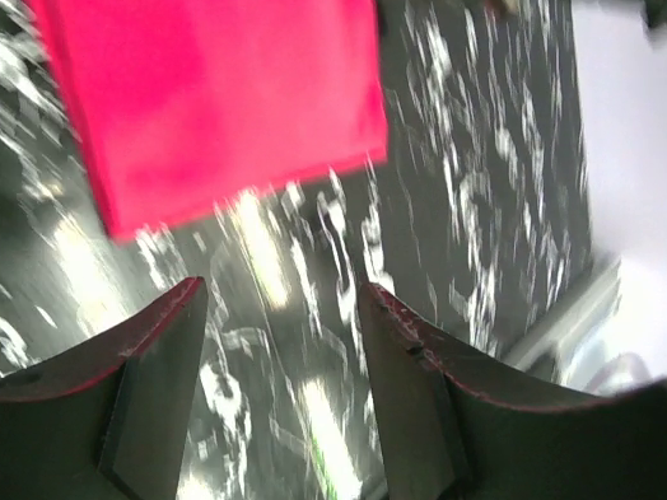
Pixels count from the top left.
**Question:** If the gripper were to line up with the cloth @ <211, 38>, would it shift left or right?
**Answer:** left

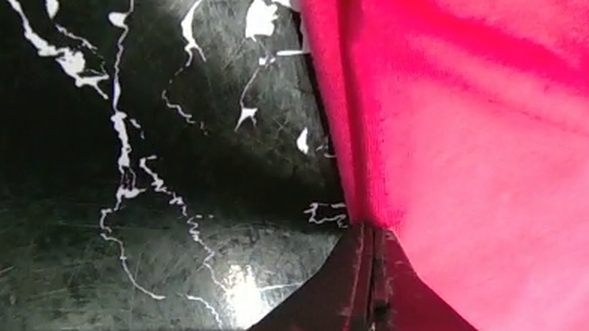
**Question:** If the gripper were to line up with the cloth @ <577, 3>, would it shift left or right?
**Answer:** right

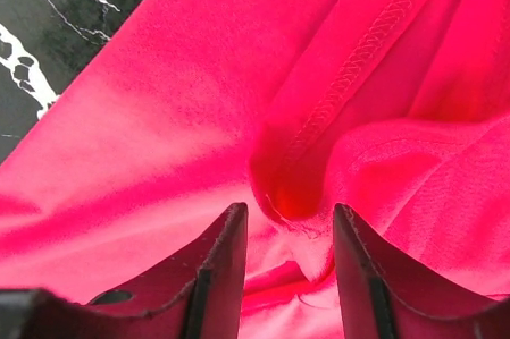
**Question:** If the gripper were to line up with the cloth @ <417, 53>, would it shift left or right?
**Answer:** right

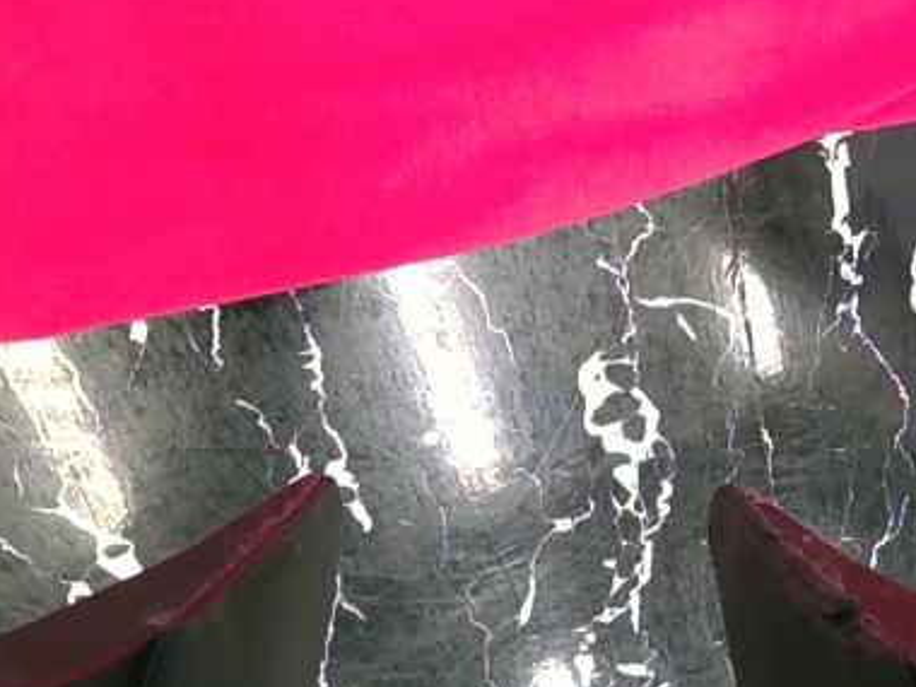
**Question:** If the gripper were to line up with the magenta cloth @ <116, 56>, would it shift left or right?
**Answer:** left

